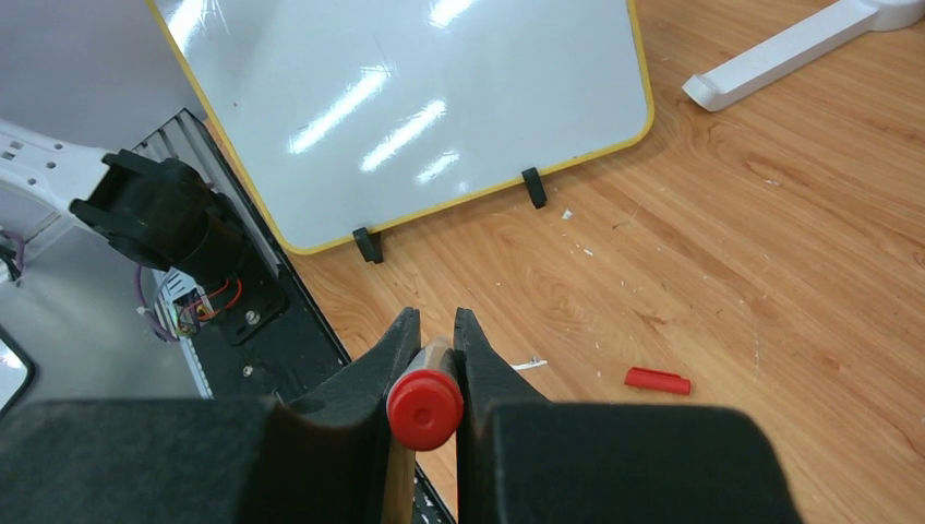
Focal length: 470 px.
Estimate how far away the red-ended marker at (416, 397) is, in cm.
7.1
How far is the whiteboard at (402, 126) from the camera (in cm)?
39.2
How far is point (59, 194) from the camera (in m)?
0.364
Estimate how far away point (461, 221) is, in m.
0.439
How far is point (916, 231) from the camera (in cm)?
32.1
